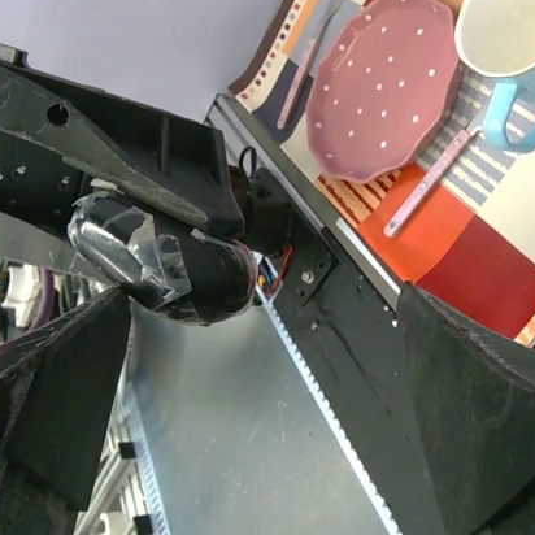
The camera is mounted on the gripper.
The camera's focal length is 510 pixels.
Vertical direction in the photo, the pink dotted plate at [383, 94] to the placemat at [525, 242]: down.
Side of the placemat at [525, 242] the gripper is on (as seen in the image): left
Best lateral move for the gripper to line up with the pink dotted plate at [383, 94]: right.
